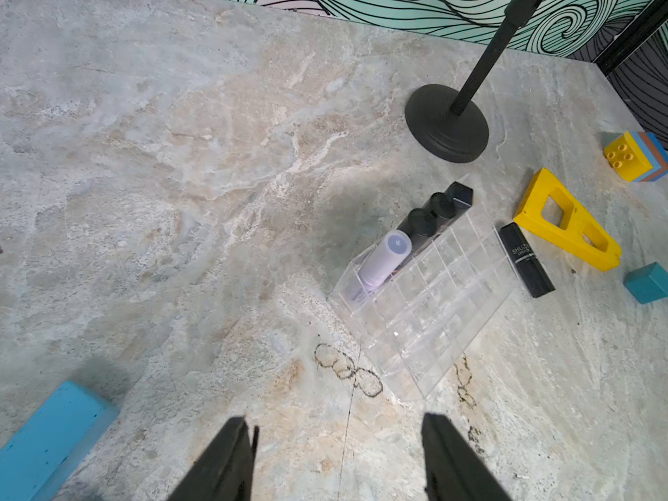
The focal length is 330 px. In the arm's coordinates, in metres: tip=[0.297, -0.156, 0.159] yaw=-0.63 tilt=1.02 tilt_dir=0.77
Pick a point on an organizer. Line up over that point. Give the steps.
Organizer: at (416, 322)
Going straight down, the gripper lands at: (278, 441)
Gap right in the image ≈ 0.111 m
Gap up in the image ≈ 0.084 m
Image right, in the arm's axes = (cos(yaw), sin(yaw)) = (cos(-0.63), sin(-0.63)) = (0.808, -0.589)
Image up, in the arm's axes = (-sin(yaw), cos(yaw)) = (0.589, 0.808)
Move = gap right · image right + gap up · image up = 0.111 · (0.808, -0.589) + 0.084 · (0.589, 0.808) = (0.139, 0.002) m
Goal = tip + move = (0.297, -0.156) + (0.139, 0.002) = (0.436, -0.154) m
Length of the move = √(0.139² + 0.002²) = 0.139 m
Already lined up (within 0.02 m)? 0.139 ≥ 0.02, so no
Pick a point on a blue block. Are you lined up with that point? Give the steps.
Blue block: at (14, 487)
Going straight down, the gripper lands at: (278, 441)
Gap right in the image ≈ -0.130 m
Gap up in the image ≈ -0.020 m
Image right, in the arm's axes = (cos(yaw), sin(yaw)) = (cos(-0.63), sin(-0.63)) = (0.808, -0.589)
Image up, in the arm's axes = (-sin(yaw), cos(yaw)) = (0.589, 0.808)
Move = gap right · image right + gap up · image up = -0.130 · (0.808, -0.589) + (-0.020) · (0.589, 0.808) = (-0.117, 0.060) m
Goal = tip + move = (0.297, -0.156) + (-0.117, 0.060) = (0.180, -0.096) m
Length of the move = √((-0.117)² + 0.060²) = 0.131 m
Lined up (within 0.02 m)? 0.131 ≥ 0.02, so no
